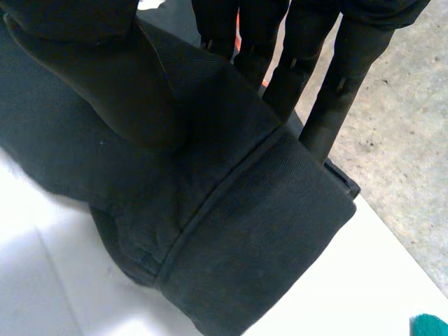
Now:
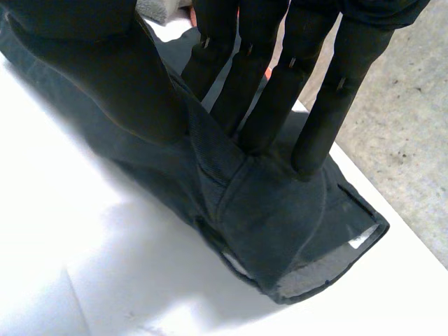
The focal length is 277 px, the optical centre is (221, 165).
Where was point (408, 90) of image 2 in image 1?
[376, 82]
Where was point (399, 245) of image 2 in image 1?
[367, 227]
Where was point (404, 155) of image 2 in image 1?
[371, 144]
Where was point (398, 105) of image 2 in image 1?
[367, 96]
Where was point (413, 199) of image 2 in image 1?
[379, 185]
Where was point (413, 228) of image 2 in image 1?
[378, 213]
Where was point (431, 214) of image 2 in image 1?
[395, 200]
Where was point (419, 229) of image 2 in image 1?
[384, 214]
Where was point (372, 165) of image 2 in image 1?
[342, 154]
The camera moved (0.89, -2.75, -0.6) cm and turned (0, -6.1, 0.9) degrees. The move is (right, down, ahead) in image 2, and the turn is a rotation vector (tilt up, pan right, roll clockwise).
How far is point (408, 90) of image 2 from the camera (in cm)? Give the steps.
Same point in image 1: (376, 82)
Lens distortion: small
Corrected for the turn = (376, 82) rotated by (0, 6.1, -0.9) degrees = (416, 73)
Parallax in y = 73 - 90 = -17 px
Pixels from centre = 73 - 165 = -92 px
Depth = (focal length × move down - pixels from centre × move ahead) / parallax = (277 × (-2.75) - (-92) × (-0.6)) / (-17) = (-761.75 - 55.2) / (-17) = -816.95 / (-17) = 48.1 cm
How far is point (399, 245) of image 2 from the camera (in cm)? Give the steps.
Same point in image 1: (367, 227)
Lens distortion: small
Corrected for the turn = (367, 227) rotated by (0, 6.1, -0.9) degrees = (408, 228)
Parallax in y = 228 - 245 = -17 px
Pixels from centre = 228 - 165 = 63 px
Depth = (focal length × move down - pixels from centre × move ahead) / parallax = (277 × (-2.75) - 63 × (-0.6)) / (-17) = (-761.75 - (-37.8)) / (-17) = -723.95 / (-17) = 42.6 cm
